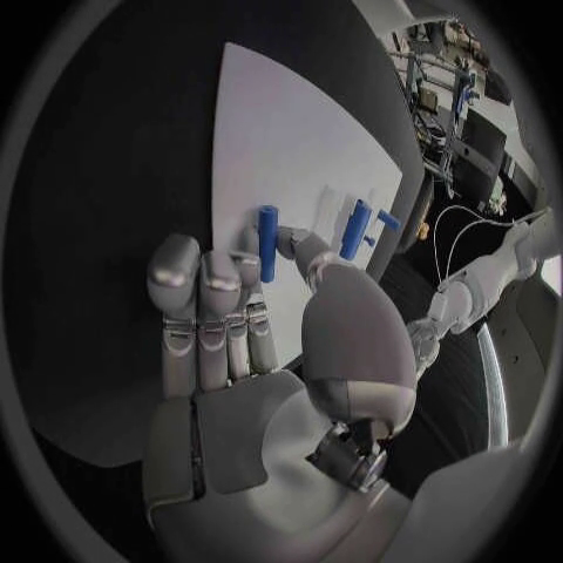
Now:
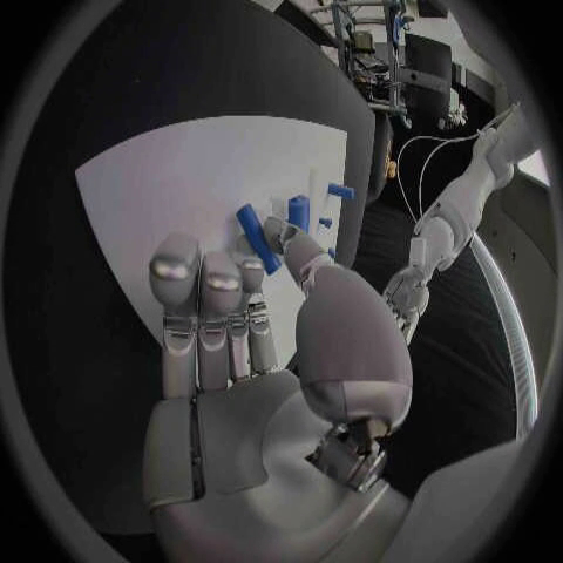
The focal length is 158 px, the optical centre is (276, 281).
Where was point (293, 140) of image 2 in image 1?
[368, 153]
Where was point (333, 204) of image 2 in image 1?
[377, 228]
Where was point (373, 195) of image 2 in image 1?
[402, 247]
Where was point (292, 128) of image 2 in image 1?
[370, 143]
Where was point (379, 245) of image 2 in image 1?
[395, 298]
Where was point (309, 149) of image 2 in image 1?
[375, 168]
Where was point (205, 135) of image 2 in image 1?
[319, 105]
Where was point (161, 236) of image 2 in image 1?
[262, 155]
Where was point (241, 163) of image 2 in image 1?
[333, 145]
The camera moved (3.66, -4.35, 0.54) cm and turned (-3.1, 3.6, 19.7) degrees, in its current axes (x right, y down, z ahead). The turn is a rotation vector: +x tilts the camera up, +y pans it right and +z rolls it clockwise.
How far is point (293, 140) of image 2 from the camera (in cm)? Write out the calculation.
Same point in image 1: (368, 153)
Lens distortion: too large to triangulate
Estimated depth ≈ 14.9 cm
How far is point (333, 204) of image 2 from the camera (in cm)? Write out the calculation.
Same point in image 1: (377, 228)
Lens distortion: too large to triangulate
Estimated depth ≈ 28.6 cm
